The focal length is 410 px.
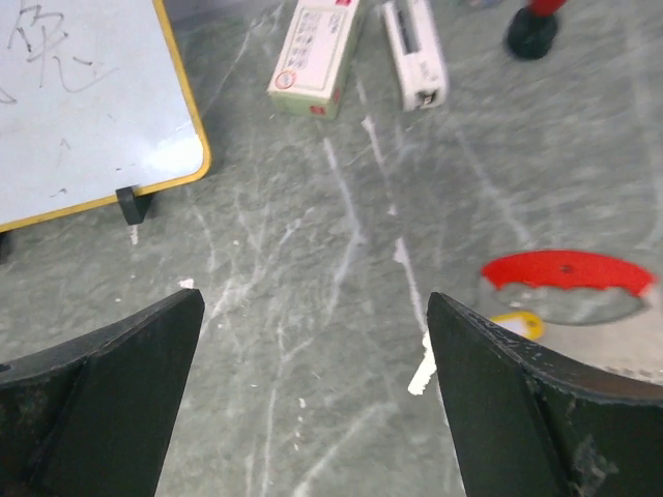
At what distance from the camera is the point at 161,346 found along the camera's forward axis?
0.113m

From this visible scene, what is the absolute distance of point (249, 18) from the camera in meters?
0.409

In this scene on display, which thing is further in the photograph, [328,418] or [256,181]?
[256,181]

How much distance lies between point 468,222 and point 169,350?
0.851ft

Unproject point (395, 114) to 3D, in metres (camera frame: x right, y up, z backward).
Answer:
(0.057, 0.120, -0.354)

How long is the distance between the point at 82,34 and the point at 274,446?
34.0 centimetres

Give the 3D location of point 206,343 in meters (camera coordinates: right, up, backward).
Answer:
(-0.099, -0.073, -0.323)

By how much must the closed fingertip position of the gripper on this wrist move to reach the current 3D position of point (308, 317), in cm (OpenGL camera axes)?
(-1.9, -3.3, -16.7)

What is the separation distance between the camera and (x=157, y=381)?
11.2cm

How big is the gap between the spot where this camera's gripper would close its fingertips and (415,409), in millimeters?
177

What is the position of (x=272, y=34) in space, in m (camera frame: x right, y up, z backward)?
(-0.057, 0.214, -0.398)

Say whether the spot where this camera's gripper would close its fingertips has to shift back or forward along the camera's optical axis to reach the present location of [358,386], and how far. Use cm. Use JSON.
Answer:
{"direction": "forward", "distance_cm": 14.8}

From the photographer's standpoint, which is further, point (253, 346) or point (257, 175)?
point (257, 175)

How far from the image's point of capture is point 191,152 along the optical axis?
32.9 centimetres

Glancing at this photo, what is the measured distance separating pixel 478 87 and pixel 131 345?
350 mm

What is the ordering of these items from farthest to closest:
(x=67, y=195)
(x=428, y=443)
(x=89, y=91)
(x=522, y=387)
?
(x=67, y=195), (x=89, y=91), (x=428, y=443), (x=522, y=387)

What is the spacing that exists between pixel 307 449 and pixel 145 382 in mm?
218

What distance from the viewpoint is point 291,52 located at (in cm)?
34.3

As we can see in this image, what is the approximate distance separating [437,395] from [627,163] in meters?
0.233

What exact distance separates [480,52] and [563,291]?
0.220 m

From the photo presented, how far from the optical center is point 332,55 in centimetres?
33.6

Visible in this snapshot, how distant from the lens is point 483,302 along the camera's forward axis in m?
0.301

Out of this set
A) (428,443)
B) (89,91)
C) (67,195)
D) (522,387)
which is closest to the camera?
(522,387)

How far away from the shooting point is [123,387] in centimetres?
9.4

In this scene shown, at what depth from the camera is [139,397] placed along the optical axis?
0.332 feet

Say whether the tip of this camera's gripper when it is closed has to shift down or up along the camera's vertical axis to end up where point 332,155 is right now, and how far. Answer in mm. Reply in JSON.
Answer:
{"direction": "up", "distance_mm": 101}
